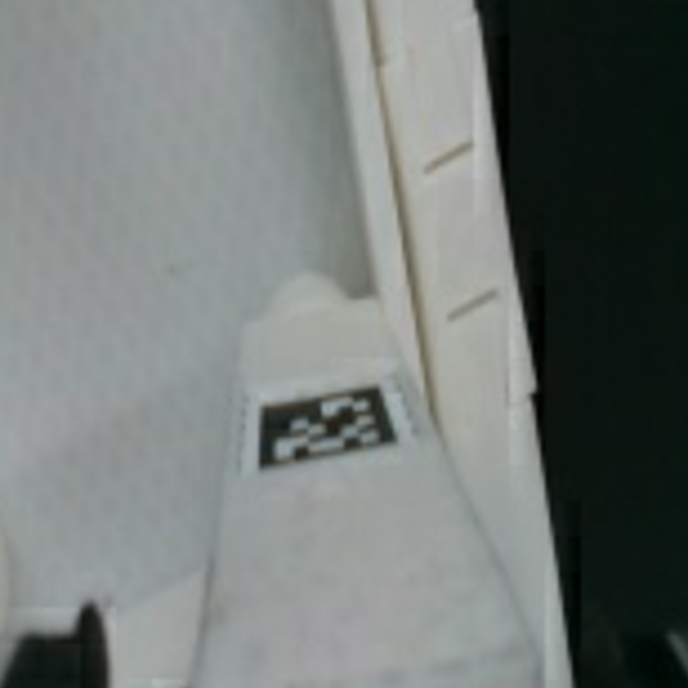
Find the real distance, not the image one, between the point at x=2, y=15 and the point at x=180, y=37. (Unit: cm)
approx 4.4 cm
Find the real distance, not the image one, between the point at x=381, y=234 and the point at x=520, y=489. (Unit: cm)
approx 4.7 cm
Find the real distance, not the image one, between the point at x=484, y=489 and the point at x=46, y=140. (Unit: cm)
approx 11.8 cm
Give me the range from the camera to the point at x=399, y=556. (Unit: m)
Its depth is about 0.080 m.
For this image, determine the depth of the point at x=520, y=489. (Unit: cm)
Somewhere near 16.7 cm.
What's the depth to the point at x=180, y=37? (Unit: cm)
The point at x=180, y=37 sits about 17.4 cm away.
